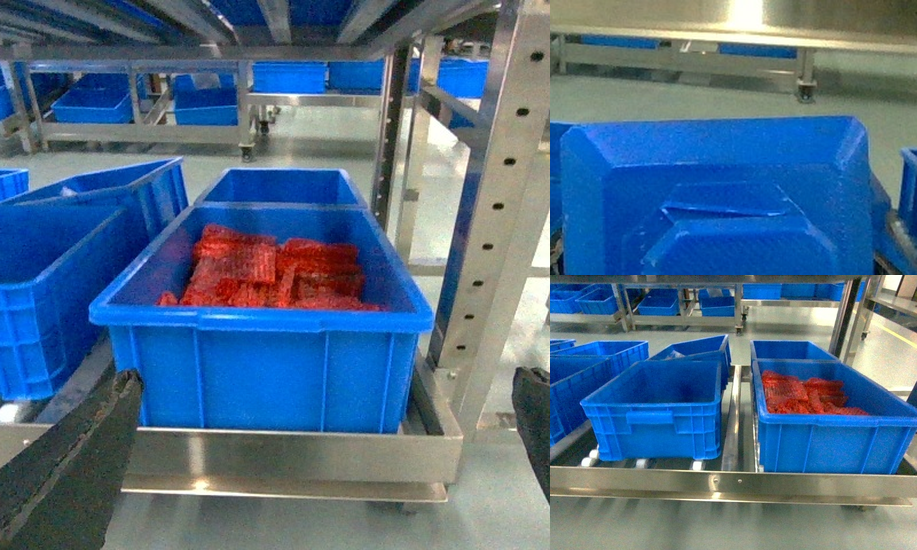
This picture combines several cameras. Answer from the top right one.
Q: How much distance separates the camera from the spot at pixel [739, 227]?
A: 7 centimeters
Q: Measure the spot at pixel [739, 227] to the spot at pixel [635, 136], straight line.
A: 2 centimeters
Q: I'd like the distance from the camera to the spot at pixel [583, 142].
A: 7 centimeters
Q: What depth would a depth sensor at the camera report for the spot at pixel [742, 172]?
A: 7 centimeters
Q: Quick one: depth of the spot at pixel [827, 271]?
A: 7 centimeters
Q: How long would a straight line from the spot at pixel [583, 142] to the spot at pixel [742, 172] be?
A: 2 centimeters
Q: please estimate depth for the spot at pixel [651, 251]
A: 7 centimeters
